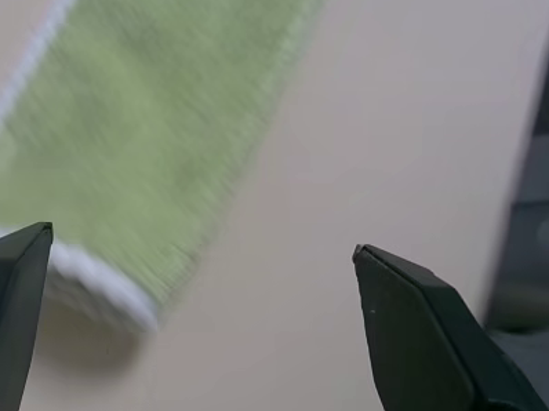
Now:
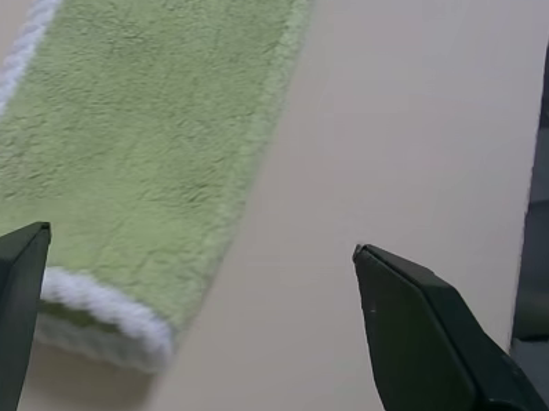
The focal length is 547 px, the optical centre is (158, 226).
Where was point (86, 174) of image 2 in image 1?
[92, 153]
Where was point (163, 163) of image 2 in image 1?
[162, 150]
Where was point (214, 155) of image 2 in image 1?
[209, 147]
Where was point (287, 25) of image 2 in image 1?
[289, 32]
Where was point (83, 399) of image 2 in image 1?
[72, 351]
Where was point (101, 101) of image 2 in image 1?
[112, 87]
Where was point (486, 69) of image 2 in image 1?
[466, 90]
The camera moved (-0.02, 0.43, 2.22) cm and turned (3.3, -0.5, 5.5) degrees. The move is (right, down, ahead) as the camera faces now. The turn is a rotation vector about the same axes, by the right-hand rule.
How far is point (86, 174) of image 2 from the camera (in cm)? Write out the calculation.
Match in image 1: (92, 153)
Lens distortion: small
With the camera's turn undone = (92, 153) rotated by (-3.3, 0.5, -5.5) degrees = (92, 191)
Disparity in y = 191 - 174 = 17 px
Pixels from centre = 191 - 226 = -35 px
Depth = (focal length * move down - pixels from centre * move ahead) / disparity = (547 * 0.43 - (-35) * 2.22) / 17 = (235.21 - (-77.7)) / 17 = 312.91 / 17 = 18.4 cm
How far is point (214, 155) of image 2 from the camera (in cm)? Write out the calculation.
Match in image 1: (209, 147)
Lens distortion: small
With the camera's turn undone = (209, 147) rotated by (-3.3, 0.5, -5.5) degrees = (207, 174)
Disparity in y = 174 - 155 = 19 px
Pixels from centre = 174 - 226 = -52 px
Depth = (focal length * move down - pixels from centre * move ahead) / disparity = (547 * 0.43 - (-52) * 2.22) / 19 = (235.21 - (-115.44)) / 19 = 350.65 / 19 = 18.5 cm
